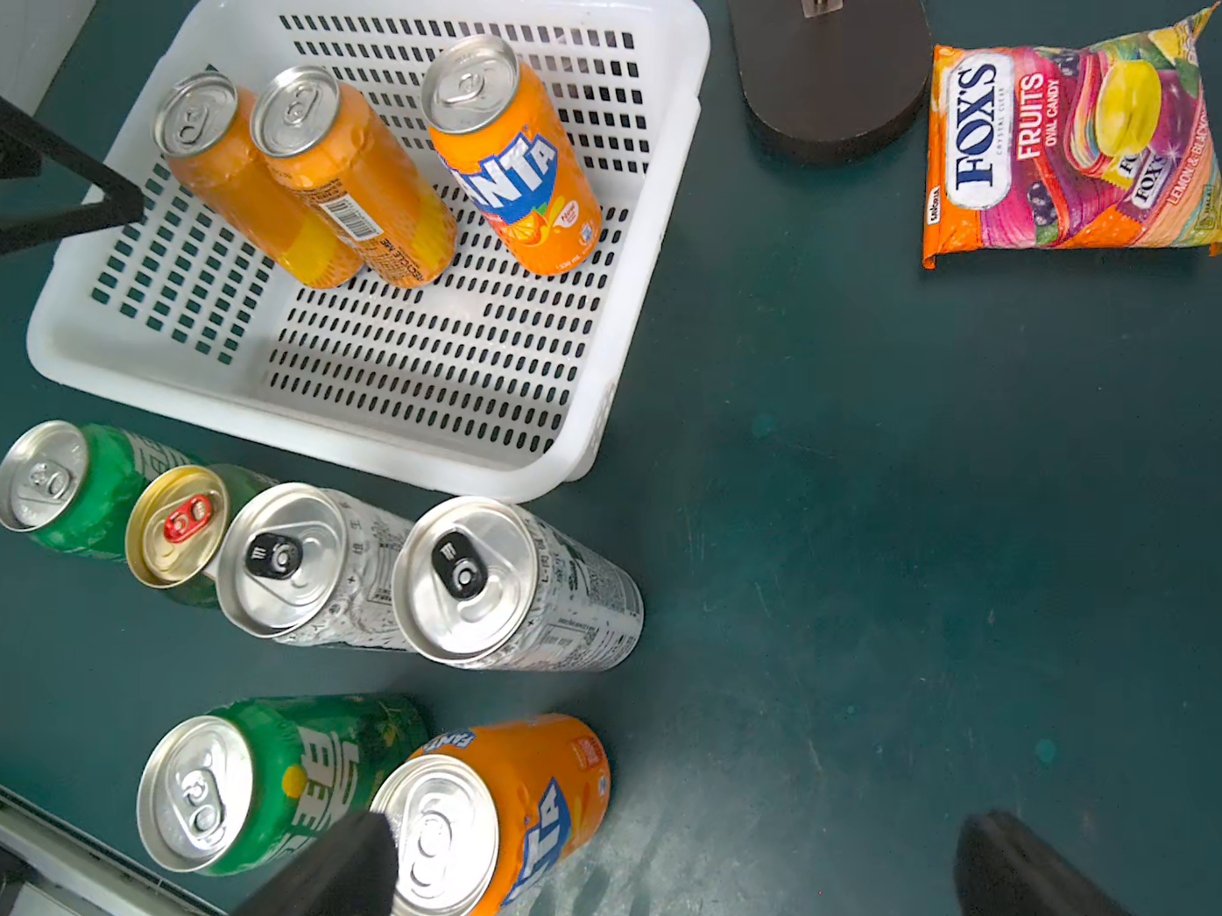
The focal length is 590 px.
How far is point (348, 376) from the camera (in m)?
0.419
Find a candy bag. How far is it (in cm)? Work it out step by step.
Location: (1070, 140)
Edges: (1067, 50), (1076, 247)
Apparent size = √((1076 − 1067)² + (247 − 50)²) = 197 px
Real size ≈ 10.9 cm
Distance = focal length × real size ÷ apparent size = 590 × 10.9 ÷ 197 = 32.6 cm
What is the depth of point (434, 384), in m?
0.402
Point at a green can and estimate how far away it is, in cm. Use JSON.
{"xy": [257, 771], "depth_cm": 23.7}
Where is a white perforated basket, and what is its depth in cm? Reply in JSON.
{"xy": [450, 384], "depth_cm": 39.9}
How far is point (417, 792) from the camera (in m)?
0.221
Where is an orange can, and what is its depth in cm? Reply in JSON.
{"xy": [497, 797], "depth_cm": 21.6}
